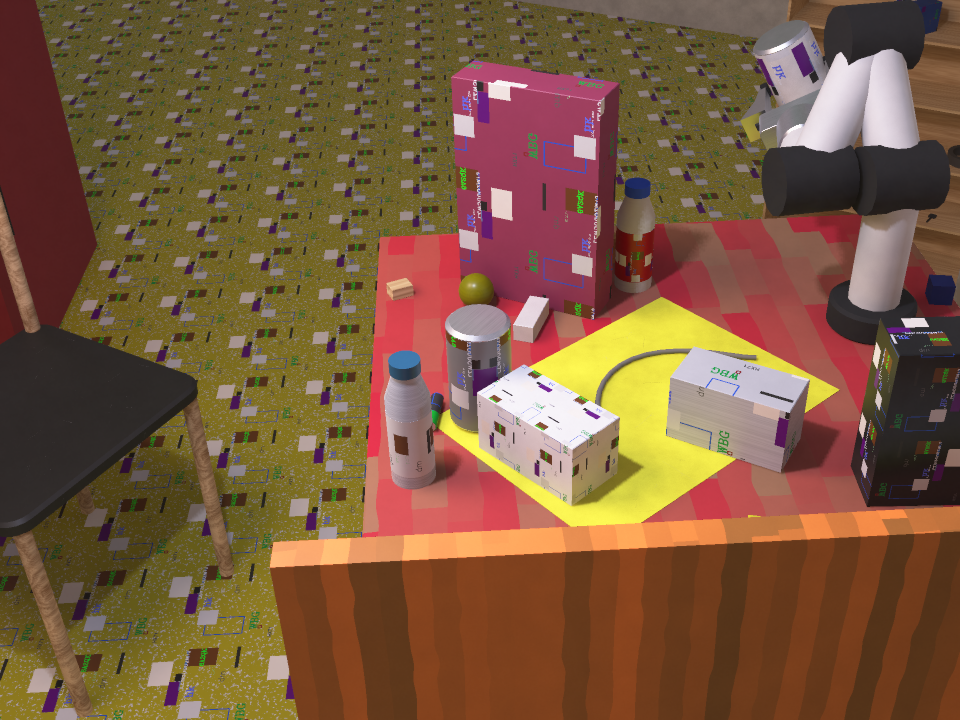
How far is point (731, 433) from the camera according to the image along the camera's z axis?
114.6cm

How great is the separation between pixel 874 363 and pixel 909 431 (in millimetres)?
69

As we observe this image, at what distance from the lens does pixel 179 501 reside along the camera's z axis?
2.460 m

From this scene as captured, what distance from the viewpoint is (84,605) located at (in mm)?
2223

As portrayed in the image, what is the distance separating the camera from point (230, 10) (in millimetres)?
5098

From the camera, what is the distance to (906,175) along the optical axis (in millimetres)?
1206

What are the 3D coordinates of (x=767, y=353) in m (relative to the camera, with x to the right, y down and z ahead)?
(0.325, -0.007, 1.307)

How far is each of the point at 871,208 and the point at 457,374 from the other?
0.473 metres

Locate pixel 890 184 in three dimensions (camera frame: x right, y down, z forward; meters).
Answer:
(0.428, -0.183, 1.206)

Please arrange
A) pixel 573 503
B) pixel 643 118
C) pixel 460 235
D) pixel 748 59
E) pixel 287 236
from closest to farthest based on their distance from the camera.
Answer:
pixel 573 503
pixel 460 235
pixel 287 236
pixel 643 118
pixel 748 59

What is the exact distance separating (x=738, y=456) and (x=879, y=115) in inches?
15.70

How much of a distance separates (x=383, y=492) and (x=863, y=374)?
54.5cm

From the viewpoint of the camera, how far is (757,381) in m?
1.137

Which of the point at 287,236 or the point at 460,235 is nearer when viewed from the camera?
the point at 460,235

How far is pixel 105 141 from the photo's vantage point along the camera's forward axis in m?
3.992

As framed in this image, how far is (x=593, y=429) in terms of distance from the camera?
1091 mm

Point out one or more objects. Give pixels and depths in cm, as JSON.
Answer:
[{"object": "can", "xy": [475, 357], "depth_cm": 114.6}, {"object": "block", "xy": [531, 319], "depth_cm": 134.1}]
